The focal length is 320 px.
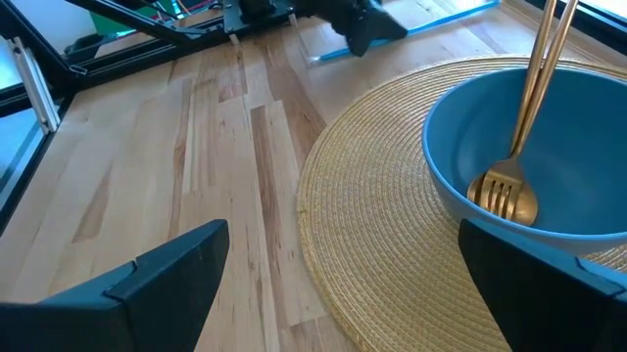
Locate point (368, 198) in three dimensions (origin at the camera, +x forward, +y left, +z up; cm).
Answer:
(28.4, -4.5, -2.0)

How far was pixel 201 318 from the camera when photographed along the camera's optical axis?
8.7 centimetres

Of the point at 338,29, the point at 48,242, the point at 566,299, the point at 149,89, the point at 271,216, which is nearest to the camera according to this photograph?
the point at 566,299

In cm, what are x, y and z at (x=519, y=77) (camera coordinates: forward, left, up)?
(24.1, -15.4, 7.6)

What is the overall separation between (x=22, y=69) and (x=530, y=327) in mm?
676

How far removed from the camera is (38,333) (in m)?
0.04

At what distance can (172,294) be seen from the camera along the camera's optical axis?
7.3 cm

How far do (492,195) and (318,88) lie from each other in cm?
24.9

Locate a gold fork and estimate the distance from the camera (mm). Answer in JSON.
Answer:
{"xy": [505, 191], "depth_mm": 236}

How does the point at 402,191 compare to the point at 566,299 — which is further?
the point at 402,191

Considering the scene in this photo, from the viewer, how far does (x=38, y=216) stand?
14.62 inches

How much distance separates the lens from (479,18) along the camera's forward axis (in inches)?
16.86

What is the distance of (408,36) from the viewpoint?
438 millimetres

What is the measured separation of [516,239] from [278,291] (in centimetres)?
20.1

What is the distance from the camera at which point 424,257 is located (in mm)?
241

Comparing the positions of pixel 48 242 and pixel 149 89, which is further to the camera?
pixel 149 89

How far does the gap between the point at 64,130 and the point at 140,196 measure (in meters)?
0.25

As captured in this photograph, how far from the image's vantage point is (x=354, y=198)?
28.8cm
